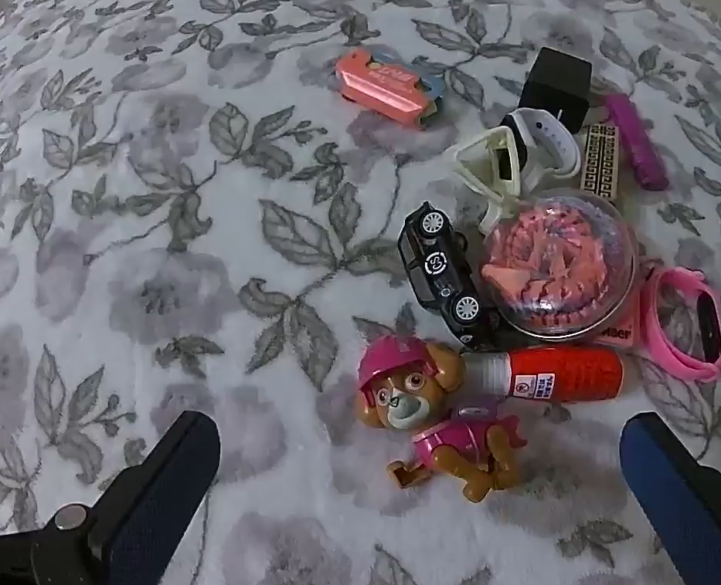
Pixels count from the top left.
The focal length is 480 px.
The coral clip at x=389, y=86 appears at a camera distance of 26 centimetres.
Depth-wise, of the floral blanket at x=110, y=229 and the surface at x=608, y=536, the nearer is the surface at x=608, y=536.
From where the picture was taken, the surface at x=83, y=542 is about 6 centimetres away.
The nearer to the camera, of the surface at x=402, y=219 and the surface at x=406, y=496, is the surface at x=406, y=496.
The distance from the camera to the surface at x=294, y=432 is 20 centimetres.
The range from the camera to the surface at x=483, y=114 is 28 centimetres.
